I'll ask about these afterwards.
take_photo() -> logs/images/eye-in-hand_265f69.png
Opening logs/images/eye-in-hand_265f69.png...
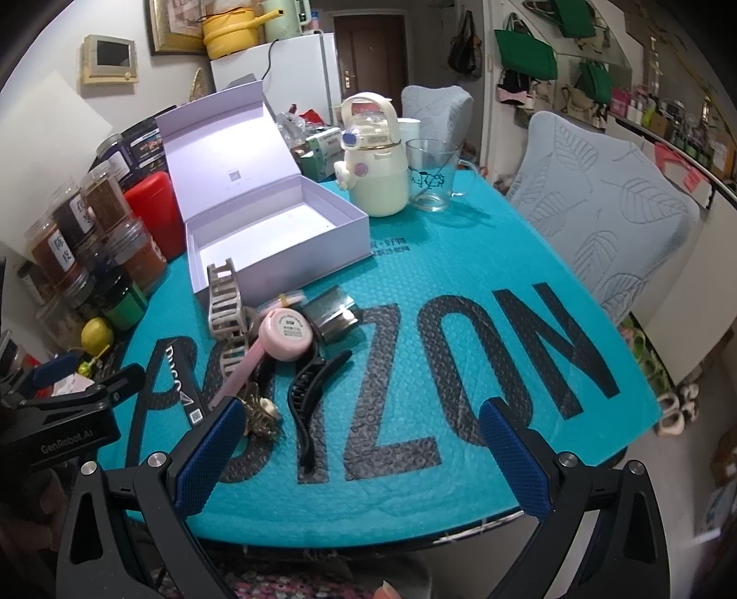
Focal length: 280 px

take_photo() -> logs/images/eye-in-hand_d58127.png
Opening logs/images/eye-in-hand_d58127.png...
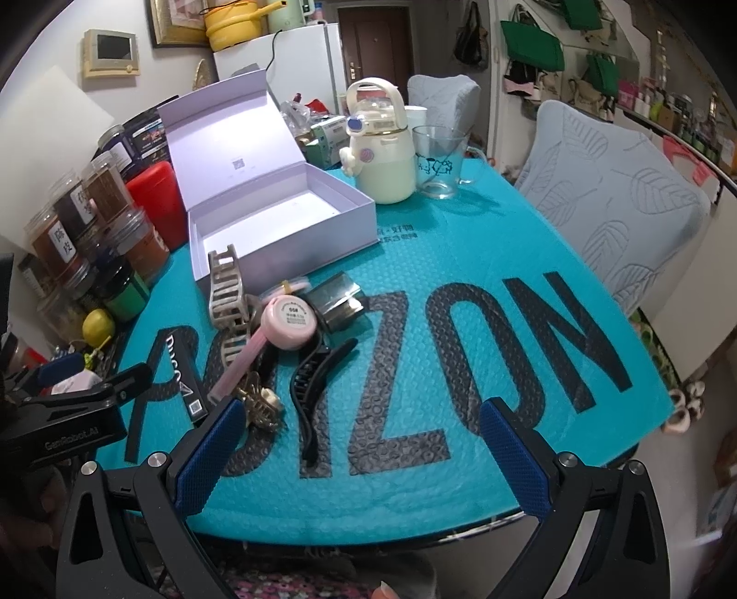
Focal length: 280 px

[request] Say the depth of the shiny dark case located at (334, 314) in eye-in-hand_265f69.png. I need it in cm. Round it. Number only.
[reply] 26
